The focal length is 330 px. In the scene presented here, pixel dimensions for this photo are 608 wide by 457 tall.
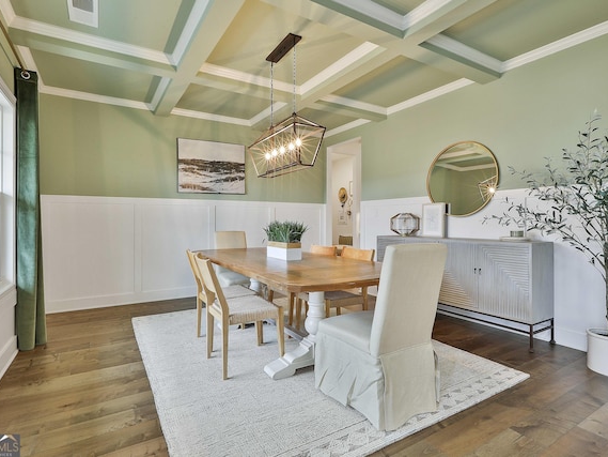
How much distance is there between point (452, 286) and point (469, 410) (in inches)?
66.8

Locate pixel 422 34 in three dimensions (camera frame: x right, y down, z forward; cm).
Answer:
(90, -147, 257)

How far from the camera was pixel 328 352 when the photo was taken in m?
2.05

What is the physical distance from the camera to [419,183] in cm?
425

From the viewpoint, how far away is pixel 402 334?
1.81m

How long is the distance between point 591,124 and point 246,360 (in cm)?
340

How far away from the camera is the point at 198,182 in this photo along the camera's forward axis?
478 centimetres

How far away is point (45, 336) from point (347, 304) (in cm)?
270

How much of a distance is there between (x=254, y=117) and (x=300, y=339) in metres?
3.49

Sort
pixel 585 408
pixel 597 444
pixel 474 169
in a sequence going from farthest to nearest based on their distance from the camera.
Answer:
pixel 474 169 > pixel 585 408 > pixel 597 444

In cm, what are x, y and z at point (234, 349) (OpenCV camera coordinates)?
(-58, 101, 278)

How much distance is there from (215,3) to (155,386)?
2.50 m

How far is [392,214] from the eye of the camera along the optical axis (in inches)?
181

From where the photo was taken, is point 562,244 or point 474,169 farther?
point 474,169

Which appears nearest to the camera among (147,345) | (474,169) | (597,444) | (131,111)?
(597,444)

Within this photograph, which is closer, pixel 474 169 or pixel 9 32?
pixel 9 32

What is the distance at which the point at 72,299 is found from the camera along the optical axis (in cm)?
397

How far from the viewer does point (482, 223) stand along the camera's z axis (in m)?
3.60

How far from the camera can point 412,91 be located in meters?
4.03

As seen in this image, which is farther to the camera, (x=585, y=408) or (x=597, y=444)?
(x=585, y=408)

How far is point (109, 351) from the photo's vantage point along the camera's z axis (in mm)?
2736

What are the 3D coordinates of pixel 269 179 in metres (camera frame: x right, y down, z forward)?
(-0.56, -0.80, 5.41)

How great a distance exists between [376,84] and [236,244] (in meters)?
2.52
